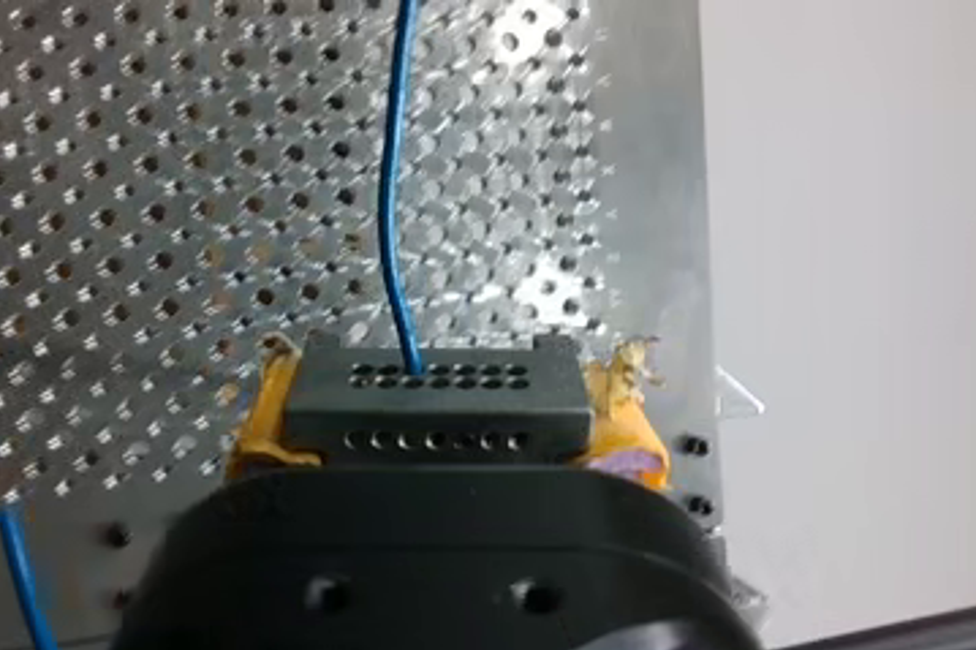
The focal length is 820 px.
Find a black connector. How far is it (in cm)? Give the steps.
Position in the image: (433, 422)
Endpoints: (286, 401), (588, 401)
Span in pixels = 588 − 286 = 302 px
True span ≈ 4.4 cm
Distance = focal length × true span ÷ span in pixels = 820 × 4.4 ÷ 302 = 11.9 cm
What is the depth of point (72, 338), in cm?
34.4
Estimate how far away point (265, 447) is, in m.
0.118
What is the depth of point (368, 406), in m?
0.117
